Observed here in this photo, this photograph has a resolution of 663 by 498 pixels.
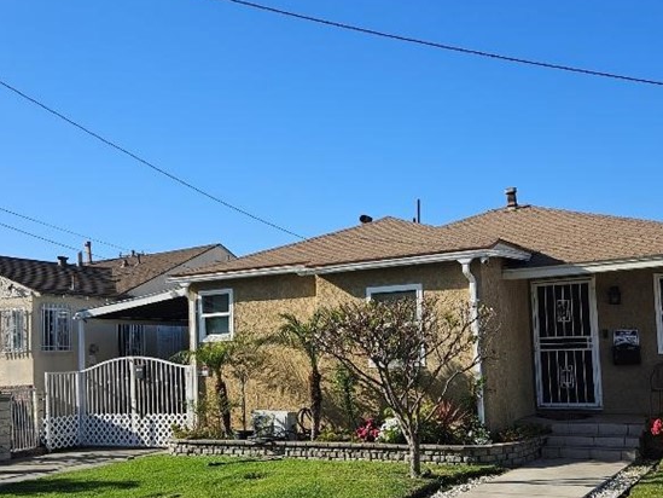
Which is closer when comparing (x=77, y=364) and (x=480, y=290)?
(x=480, y=290)

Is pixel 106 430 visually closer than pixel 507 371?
No

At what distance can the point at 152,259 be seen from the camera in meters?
26.2

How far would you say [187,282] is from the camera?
15.6m

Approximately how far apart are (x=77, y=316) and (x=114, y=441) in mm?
3551

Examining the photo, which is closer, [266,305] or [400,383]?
[400,383]

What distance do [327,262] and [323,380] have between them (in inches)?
80.6

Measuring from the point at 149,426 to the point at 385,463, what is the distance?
6.16 m

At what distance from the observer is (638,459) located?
37.3 ft

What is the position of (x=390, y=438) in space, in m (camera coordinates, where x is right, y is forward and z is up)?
(0.92, 12.17, -2.96)

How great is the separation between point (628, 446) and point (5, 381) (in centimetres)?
1556

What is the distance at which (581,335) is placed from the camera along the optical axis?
13.9m

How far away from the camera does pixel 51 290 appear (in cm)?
2036

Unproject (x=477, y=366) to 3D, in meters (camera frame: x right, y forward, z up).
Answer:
(2.29, 12.41, -1.87)

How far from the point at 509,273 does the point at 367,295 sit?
7.85ft

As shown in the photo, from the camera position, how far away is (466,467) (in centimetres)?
1091

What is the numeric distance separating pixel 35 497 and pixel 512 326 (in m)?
8.06

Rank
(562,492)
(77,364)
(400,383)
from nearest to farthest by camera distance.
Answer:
(562,492) → (400,383) → (77,364)

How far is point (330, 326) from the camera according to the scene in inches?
456

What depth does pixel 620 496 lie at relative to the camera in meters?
8.99

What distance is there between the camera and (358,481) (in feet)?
32.4

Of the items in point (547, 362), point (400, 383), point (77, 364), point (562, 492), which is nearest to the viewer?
point (562, 492)

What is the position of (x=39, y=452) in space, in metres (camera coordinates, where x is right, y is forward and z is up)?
(-5.94, 15.43, -4.14)
